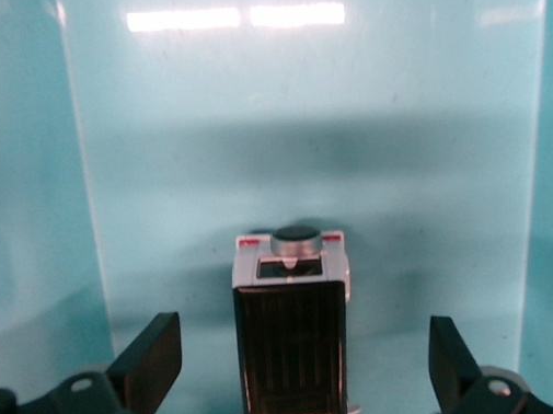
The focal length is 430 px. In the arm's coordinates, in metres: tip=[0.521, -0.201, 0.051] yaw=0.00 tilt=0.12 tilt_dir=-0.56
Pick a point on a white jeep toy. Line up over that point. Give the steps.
White jeep toy: at (292, 345)
Where the gripper would land: (308, 326)
Gap right in the image ≈ -0.006 m
Gap up in the image ≈ -0.007 m
Image right, in the arm's axes = (cos(yaw), sin(yaw)) = (cos(0.00), sin(0.00)) = (1.000, 0.000)
Image up, in the arm's axes = (-sin(yaw), cos(yaw)) = (0.000, 1.000)
Move = gap right · image right + gap up · image up = -0.006 · (1.000, 0.000) + (-0.007) · (0.000, 1.000) = (-0.006, -0.007) m
Goal = tip + move = (0.521, -0.201) + (-0.006, -0.007) = (0.515, -0.208) m
Length of the move = √((-0.006)² + (-0.007)²) = 0.009 m
Lined up already (within 0.02 m)? 0.009 < 0.02, so yes
